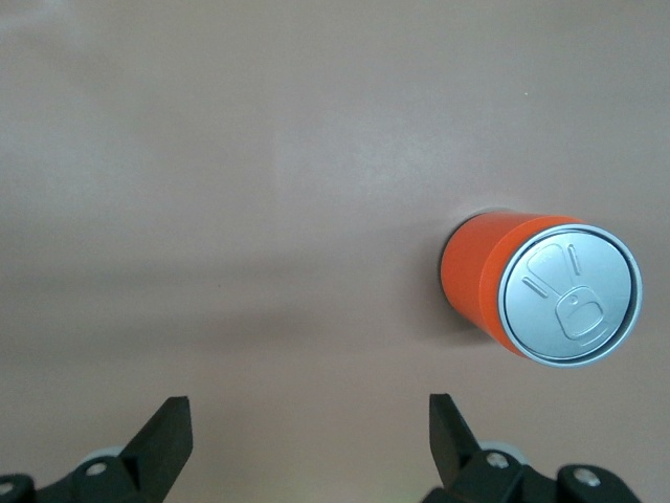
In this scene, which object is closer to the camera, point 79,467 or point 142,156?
point 79,467

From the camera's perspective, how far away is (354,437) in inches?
26.98

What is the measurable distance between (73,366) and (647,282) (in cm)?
95.4

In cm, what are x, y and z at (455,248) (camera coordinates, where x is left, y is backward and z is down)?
(-17.3, -59.4, -0.6)

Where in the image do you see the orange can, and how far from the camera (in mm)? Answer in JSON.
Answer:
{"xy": [539, 286], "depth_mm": 458}

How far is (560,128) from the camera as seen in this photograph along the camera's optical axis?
627mm

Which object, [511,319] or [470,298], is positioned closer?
[511,319]

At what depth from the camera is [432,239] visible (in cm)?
64.5

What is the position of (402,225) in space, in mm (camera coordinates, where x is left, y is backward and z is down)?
(-102, -642, -43)

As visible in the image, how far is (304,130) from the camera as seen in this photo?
61.9 centimetres

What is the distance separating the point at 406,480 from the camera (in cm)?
69.8

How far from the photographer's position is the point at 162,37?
23.50 inches

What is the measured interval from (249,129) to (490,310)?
43.0cm

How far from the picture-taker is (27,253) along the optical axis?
63.2 cm

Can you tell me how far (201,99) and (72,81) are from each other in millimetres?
193

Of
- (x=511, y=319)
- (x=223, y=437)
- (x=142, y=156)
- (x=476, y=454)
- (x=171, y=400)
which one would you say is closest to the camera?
(x=476, y=454)

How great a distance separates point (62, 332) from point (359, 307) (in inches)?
19.03

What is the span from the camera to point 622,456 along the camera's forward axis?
0.70 m
